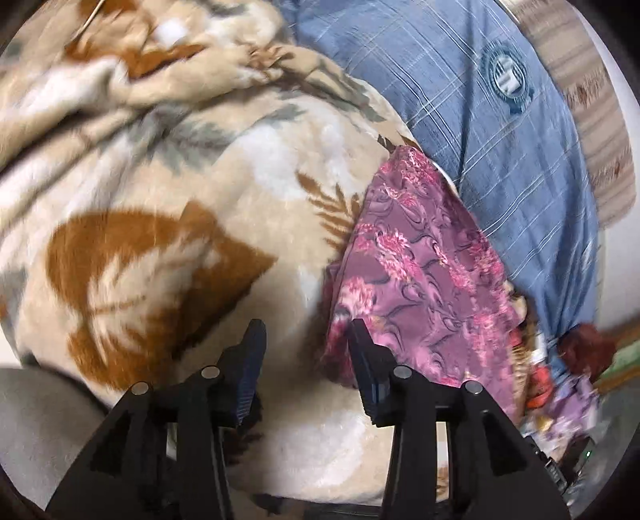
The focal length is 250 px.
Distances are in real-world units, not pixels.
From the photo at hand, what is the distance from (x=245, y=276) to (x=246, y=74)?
0.548 feet

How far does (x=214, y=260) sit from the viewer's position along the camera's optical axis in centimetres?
12.5

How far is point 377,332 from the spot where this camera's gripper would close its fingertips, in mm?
42

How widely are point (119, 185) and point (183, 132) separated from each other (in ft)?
0.206

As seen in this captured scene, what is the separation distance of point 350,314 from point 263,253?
6.2cm

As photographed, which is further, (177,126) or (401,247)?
(401,247)

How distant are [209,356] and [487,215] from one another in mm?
548

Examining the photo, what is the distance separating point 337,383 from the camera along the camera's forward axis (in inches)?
5.89

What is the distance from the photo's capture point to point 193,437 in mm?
47

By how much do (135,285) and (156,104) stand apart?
0.121 meters

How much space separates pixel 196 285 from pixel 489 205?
540 mm

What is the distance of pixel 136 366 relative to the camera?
8.6 cm

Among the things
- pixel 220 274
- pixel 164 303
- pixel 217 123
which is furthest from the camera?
pixel 217 123

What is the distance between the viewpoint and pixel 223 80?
0.144m

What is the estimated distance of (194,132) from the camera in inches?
5.64

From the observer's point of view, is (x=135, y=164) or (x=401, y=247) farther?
(x=401, y=247)

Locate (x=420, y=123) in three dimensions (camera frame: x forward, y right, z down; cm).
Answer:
(35.4, 19.6, -24.5)

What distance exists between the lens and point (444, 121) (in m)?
0.342

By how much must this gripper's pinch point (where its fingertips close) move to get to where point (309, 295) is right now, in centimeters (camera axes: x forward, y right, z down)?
(2.6, 0.0, -1.4)

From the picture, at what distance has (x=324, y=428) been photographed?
0.137 meters

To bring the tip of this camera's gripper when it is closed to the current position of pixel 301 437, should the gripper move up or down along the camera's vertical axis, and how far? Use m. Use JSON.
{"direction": "down", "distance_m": 0.076}

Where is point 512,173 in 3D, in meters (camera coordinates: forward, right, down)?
(0.358, 0.424, -0.186)

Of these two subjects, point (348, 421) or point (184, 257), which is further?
point (348, 421)

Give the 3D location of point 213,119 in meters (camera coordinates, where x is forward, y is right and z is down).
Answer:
(0.156, -0.074, -0.110)

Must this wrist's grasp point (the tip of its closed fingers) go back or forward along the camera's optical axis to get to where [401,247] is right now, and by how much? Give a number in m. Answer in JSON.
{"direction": "forward", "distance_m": 0.054}

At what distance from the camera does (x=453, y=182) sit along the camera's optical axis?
0.401 meters

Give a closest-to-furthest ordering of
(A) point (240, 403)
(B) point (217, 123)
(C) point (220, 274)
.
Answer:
(A) point (240, 403) → (C) point (220, 274) → (B) point (217, 123)
